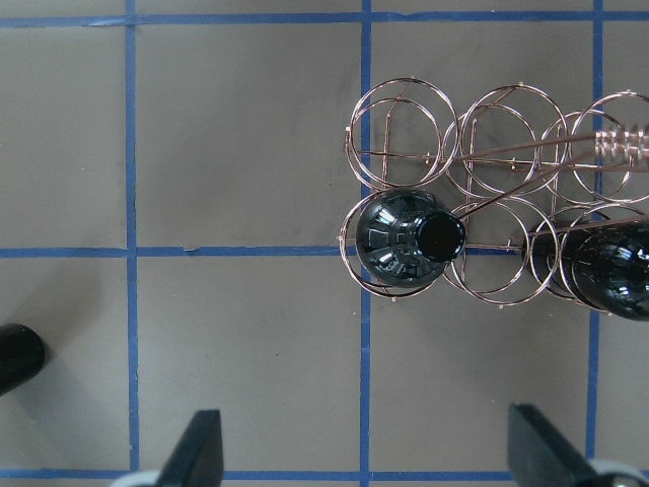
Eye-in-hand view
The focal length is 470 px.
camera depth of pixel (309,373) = 49.0 centimeters
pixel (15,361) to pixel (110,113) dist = 26.0 centimeters
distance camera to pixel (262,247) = 48.6 centimeters
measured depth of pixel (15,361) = 44.4 centimeters
